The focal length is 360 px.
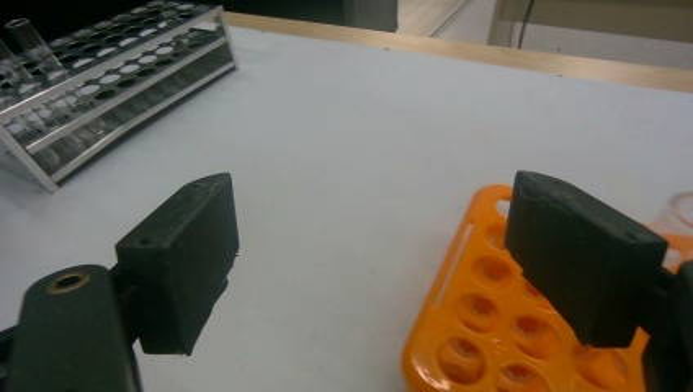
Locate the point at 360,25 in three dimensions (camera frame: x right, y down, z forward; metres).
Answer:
(0.069, -0.810, 1.684)

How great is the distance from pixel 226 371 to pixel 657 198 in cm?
30.2

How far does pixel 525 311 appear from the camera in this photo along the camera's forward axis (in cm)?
14.7

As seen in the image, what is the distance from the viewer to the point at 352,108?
35.8 cm

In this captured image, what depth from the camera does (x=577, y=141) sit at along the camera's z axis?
0.980ft

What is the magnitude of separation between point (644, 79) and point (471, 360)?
42.9 centimetres

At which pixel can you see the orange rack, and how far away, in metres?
[476, 327], 0.147 metres

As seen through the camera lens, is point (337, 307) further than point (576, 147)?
No

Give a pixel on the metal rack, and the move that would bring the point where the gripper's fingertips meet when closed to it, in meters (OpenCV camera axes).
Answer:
(115, 84), offset (-0.227, -0.112, 0.222)

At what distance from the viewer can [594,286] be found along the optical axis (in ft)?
0.23

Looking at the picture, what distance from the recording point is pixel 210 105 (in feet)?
1.25

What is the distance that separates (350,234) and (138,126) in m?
0.26

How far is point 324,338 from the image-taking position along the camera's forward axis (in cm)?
19.4

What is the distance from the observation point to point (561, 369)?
130 mm

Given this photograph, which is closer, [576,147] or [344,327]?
[344,327]

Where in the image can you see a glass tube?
(23, 40)

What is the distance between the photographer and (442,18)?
7.854 feet

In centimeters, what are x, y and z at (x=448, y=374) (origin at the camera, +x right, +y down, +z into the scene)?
(3.9, 6.8, 13.5)

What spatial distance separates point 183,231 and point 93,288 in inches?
0.68

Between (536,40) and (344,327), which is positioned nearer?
(344,327)
